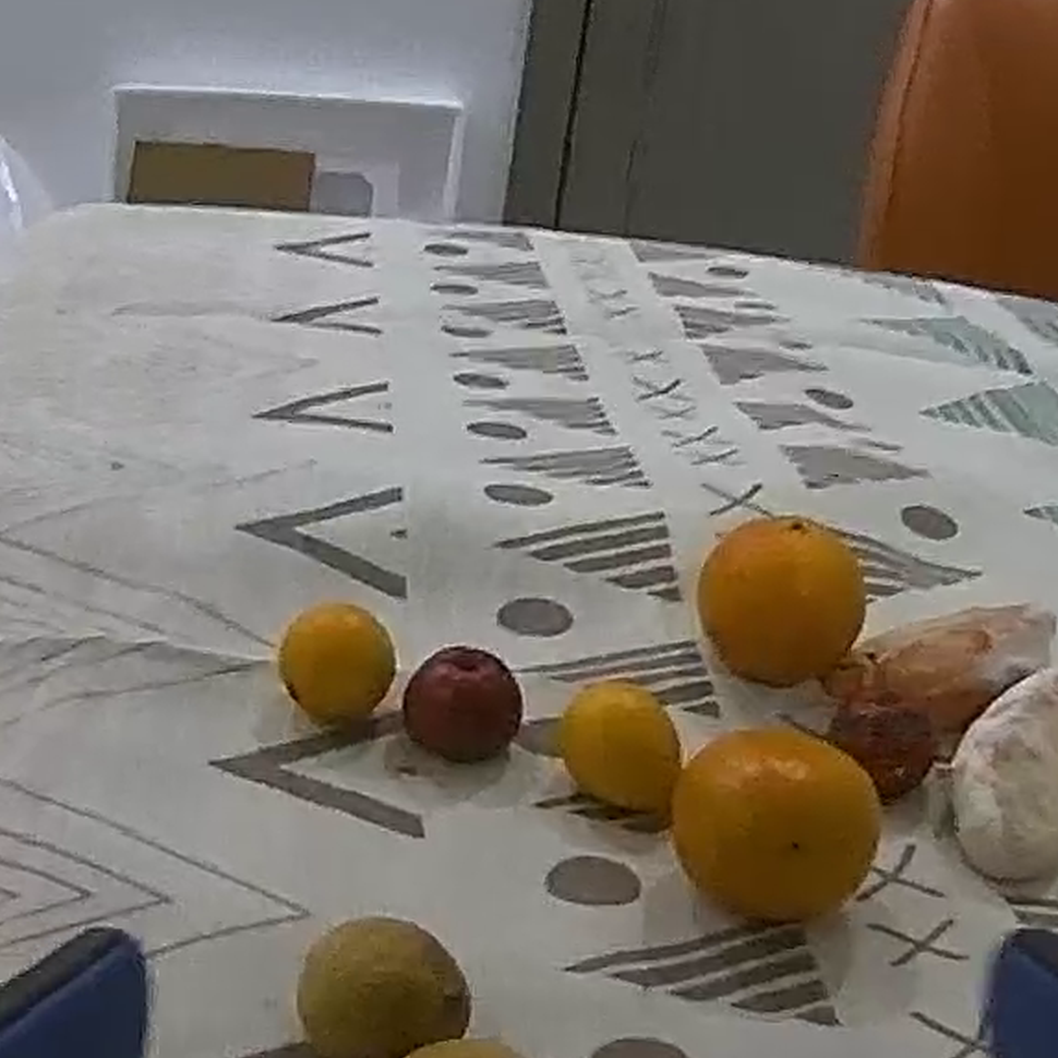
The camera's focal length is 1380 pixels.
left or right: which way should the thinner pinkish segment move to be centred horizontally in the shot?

left

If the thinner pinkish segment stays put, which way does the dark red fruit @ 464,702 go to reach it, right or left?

right

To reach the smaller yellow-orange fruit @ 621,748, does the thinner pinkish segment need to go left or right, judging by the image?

left

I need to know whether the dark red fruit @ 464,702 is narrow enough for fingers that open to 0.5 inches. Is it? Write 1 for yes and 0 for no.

0

